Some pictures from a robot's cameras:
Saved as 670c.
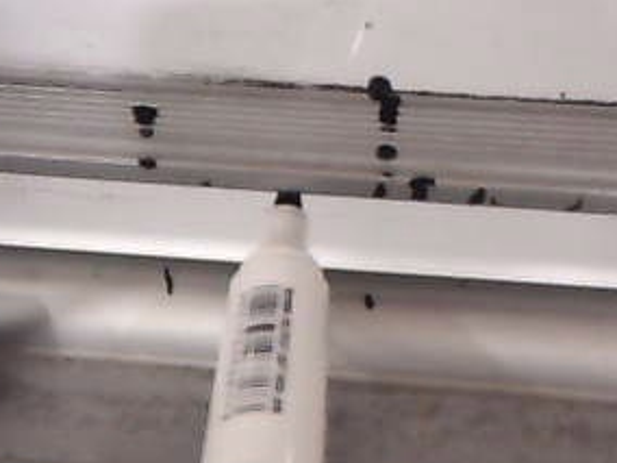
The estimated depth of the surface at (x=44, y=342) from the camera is 6.2 inches.
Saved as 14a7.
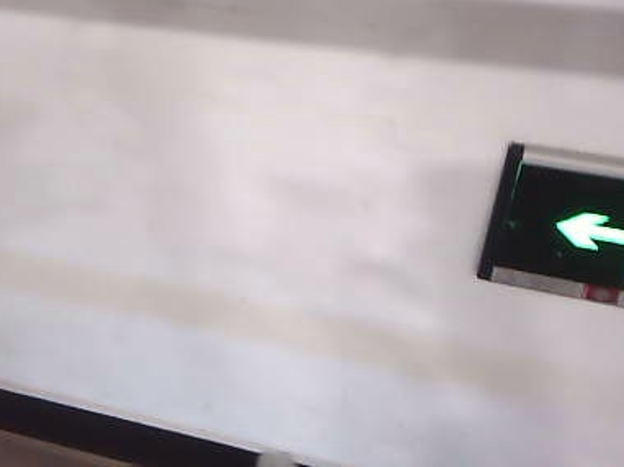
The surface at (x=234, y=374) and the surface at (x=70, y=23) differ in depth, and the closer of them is the surface at (x=70, y=23).
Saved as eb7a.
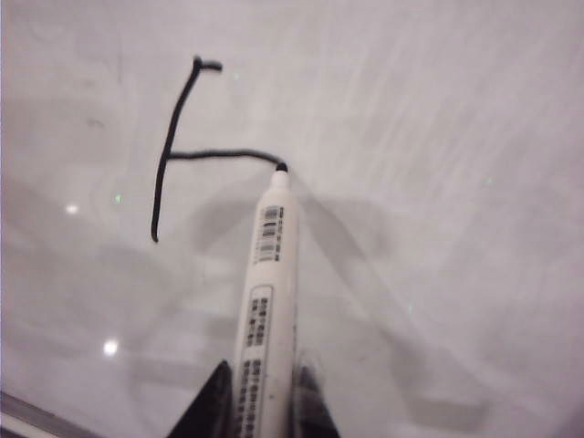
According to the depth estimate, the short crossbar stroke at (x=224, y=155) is 6.6 inches from the camera.
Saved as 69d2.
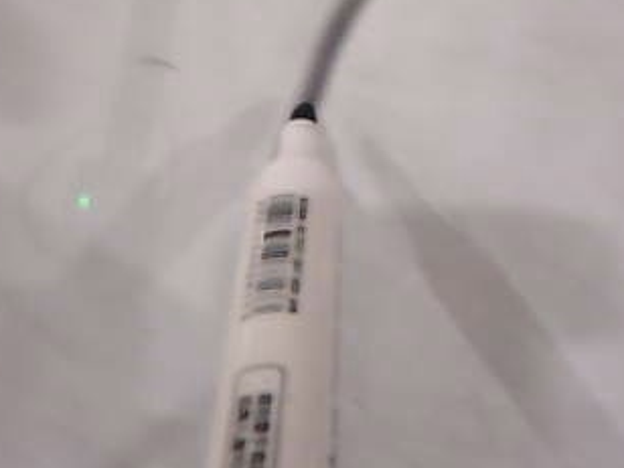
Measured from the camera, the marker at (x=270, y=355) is 4.5 inches away.
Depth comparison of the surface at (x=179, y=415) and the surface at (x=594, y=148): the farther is the surface at (x=179, y=415).
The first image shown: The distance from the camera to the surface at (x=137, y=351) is 6.2 inches.
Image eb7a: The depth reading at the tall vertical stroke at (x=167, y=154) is 6.8 inches.
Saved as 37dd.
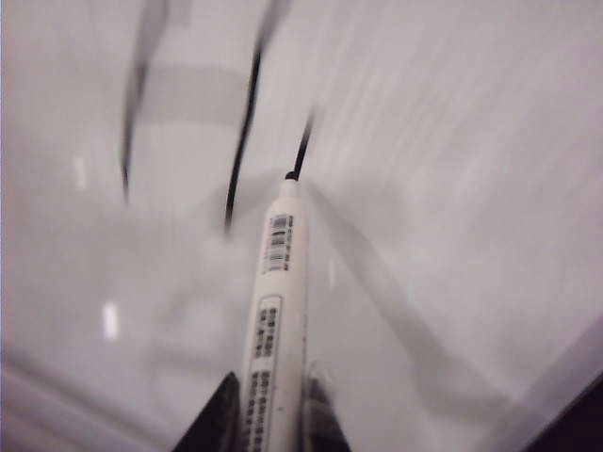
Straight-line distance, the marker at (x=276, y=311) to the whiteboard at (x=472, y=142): 3.7 inches.
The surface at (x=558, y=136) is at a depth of 5.7 inches.
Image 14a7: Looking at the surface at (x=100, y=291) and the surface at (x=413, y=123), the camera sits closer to the surface at (x=413, y=123).
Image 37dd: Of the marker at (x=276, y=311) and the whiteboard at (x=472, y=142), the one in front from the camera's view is the marker.
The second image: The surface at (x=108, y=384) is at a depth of 39.1 inches.
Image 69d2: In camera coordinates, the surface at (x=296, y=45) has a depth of 6.9 inches.
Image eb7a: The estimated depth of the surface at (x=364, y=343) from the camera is 7.6 inches.
